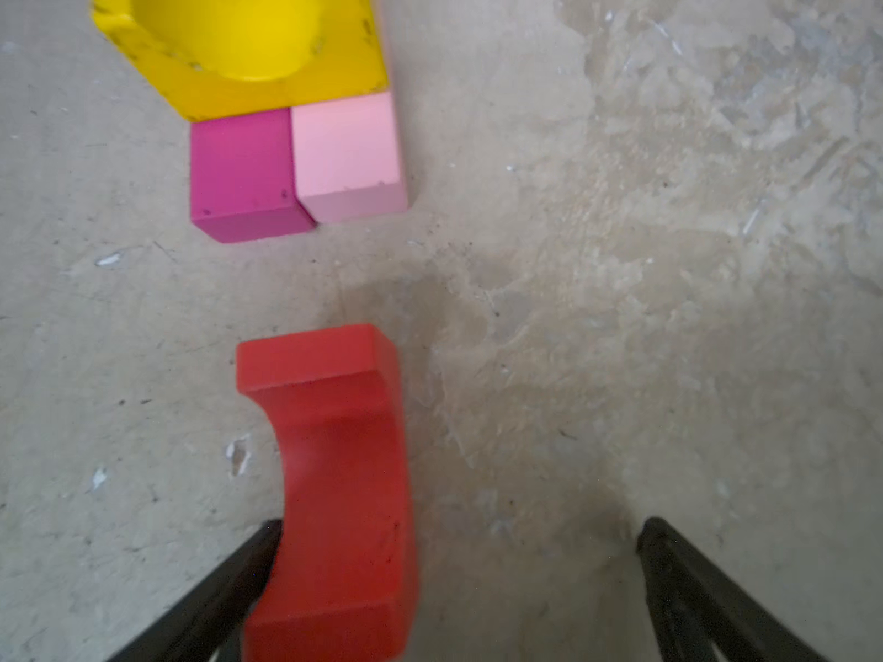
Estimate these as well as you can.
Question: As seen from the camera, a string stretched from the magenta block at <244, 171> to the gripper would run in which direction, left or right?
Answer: Right.

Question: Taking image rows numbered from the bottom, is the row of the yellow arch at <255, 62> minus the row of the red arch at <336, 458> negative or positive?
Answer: Positive.

